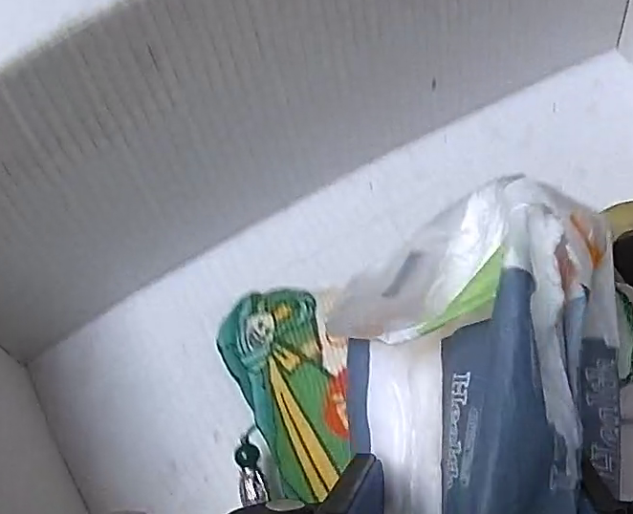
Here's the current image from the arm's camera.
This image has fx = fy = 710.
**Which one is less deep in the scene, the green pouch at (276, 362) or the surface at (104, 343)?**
The green pouch at (276, 362)

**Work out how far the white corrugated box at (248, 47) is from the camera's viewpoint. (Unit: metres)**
Approx. 0.205 metres

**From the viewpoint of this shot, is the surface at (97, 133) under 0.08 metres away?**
No

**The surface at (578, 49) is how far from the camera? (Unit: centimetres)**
Approx. 27.6 centimetres

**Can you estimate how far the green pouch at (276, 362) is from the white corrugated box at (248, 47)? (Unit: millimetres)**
Approx. 91 millimetres

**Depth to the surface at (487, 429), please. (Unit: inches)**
Approx. 4.7 inches

